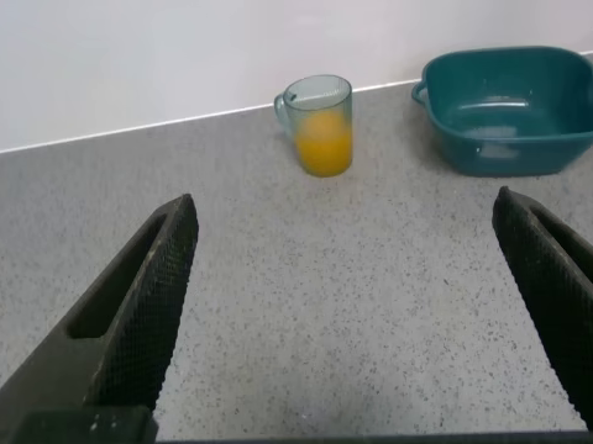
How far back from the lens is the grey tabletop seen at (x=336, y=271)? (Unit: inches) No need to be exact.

17 in

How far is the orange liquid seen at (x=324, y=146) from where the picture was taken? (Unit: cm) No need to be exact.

49 cm

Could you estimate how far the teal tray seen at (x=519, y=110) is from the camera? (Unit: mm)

550 mm

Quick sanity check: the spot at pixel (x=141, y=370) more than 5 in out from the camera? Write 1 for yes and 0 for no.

0

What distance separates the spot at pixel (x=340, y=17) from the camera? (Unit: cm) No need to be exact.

60 cm

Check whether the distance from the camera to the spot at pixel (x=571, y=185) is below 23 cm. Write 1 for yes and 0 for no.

0

